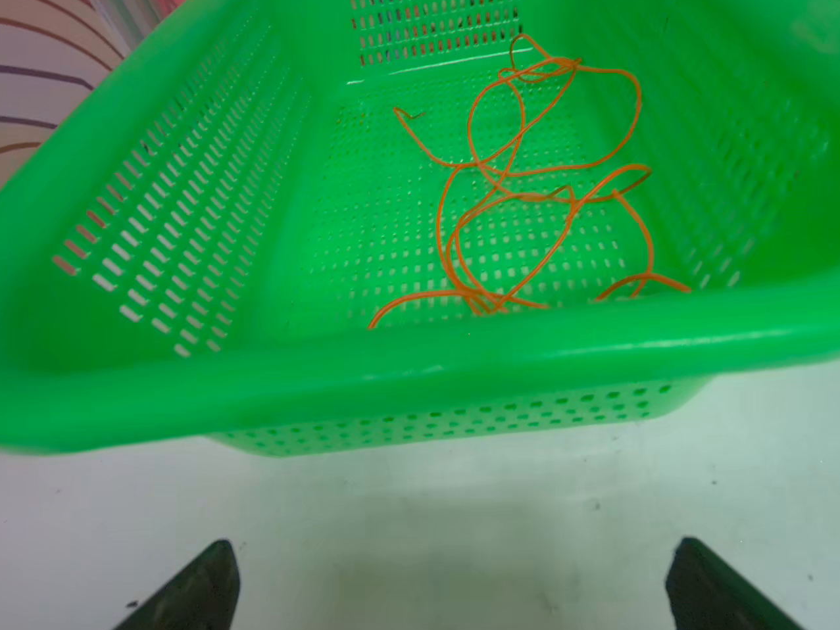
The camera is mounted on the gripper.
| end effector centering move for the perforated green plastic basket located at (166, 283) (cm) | left: 11.4; up: 1.9 |
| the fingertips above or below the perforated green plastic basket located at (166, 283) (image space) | below |
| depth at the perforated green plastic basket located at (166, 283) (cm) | 17.8 |
